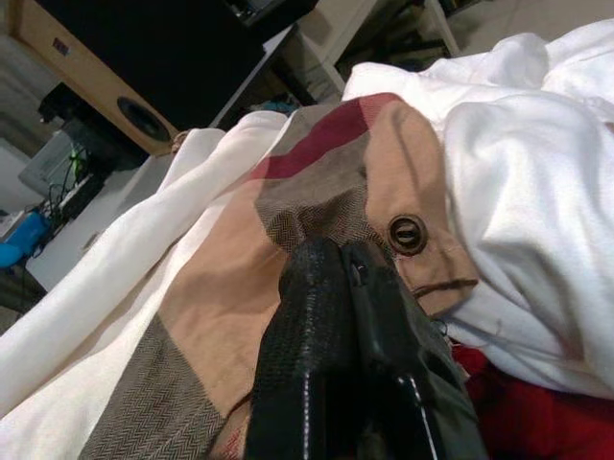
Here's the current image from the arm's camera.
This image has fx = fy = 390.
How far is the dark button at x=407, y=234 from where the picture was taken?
It's 10.1 centimeters away.
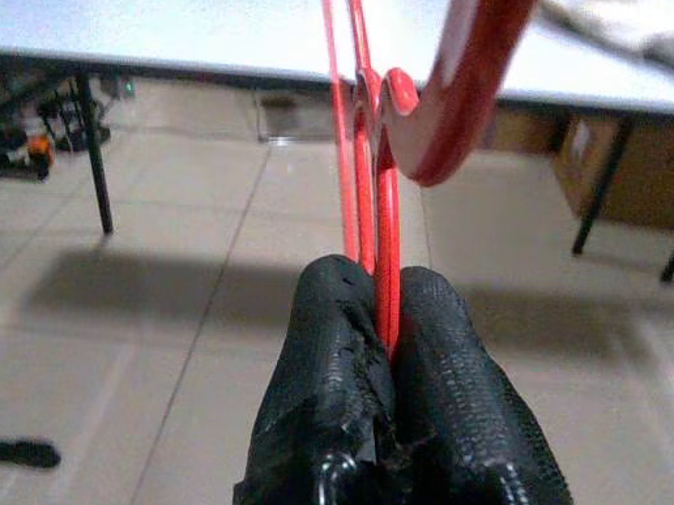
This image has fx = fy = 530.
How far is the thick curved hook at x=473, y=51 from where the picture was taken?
It's 5.2 centimeters away.
